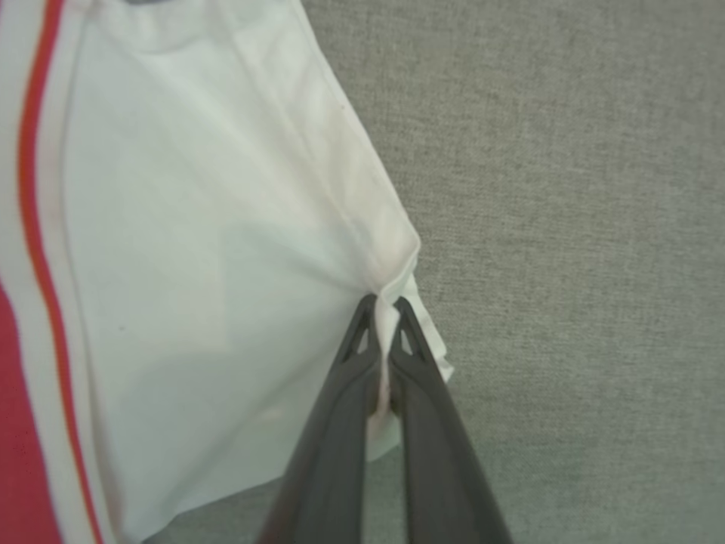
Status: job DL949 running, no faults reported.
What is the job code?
DL949
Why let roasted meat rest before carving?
Resting helps the meat keep more of its juices when it is cut.
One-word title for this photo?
Fabric
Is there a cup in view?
No, there's no cup.
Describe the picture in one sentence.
A dark two-fingered gripper pinches the edge of a white cloth with red stripes, lying on a grey woven surface.
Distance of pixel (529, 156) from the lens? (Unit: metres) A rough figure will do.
0.11
